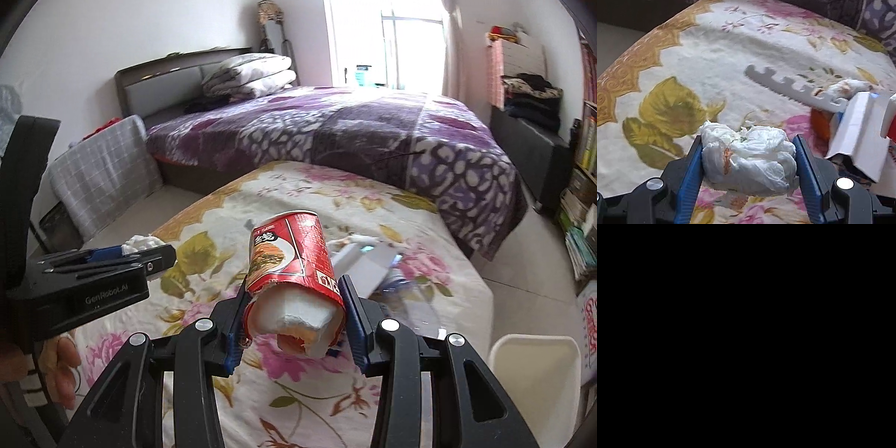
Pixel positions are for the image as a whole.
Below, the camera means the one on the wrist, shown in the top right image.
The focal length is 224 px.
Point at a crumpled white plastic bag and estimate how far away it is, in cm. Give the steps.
Position in the image: (751, 158)
Edges: (702, 157), (796, 163)
Apparent span = √((796 − 702)² + (163 − 157)²) = 94 px
True span ≈ 4.3 cm
Distance from the camera = focal length × true span ÷ apparent span = 224 × 4.3 ÷ 94 = 10.2 cm
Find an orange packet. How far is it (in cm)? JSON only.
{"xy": [821, 124], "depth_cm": 28.3}
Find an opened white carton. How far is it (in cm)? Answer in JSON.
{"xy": [860, 133], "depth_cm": 21.9}
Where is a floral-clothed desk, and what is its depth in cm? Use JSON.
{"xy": [667, 107], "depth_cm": 29.8}
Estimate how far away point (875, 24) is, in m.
0.482
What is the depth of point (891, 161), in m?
0.260
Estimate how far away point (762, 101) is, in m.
0.318
